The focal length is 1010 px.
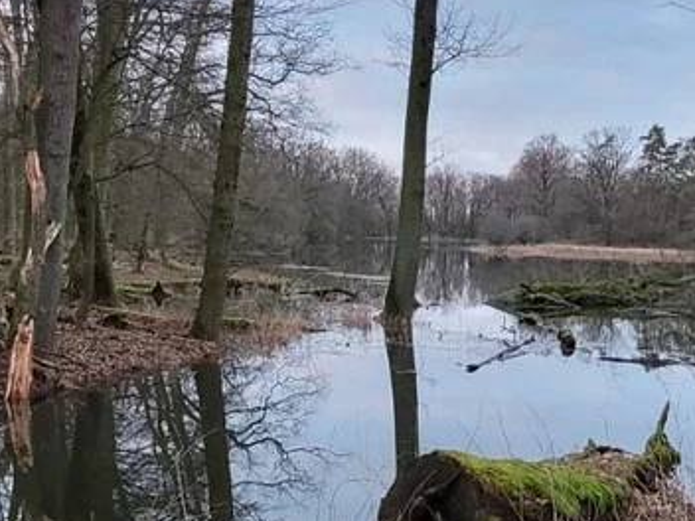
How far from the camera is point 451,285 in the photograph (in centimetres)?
3486

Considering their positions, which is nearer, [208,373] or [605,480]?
[605,480]

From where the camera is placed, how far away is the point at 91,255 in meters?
17.5

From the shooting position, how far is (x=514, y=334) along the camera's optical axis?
1903 centimetres

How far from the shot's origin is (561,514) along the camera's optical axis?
482 centimetres

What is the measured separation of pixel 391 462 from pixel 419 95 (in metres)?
8.08

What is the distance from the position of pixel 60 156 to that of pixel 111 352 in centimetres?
346

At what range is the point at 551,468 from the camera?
526 cm

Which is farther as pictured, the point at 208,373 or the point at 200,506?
the point at 208,373

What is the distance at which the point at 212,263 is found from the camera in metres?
16.1

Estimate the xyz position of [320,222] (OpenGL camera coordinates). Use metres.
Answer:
(-1.37, 2.39, -65.15)

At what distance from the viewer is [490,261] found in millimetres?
55897

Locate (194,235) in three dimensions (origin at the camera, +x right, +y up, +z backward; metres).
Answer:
(-5.69, 0.90, -40.20)

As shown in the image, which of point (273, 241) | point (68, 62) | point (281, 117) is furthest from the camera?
point (273, 241)

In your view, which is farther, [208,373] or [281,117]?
[281,117]

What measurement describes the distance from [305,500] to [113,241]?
952 inches

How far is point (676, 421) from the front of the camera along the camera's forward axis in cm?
1026

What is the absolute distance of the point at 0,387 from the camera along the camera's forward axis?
39.1 ft

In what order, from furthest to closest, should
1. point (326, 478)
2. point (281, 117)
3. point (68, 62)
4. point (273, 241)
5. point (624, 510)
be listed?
point (273, 241) → point (281, 117) → point (68, 62) → point (326, 478) → point (624, 510)

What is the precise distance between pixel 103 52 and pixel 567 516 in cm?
1296

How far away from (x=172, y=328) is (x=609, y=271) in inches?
1093

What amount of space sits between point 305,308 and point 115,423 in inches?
468

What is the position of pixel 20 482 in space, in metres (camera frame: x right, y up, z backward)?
(-2.57, -1.80, -8.46)
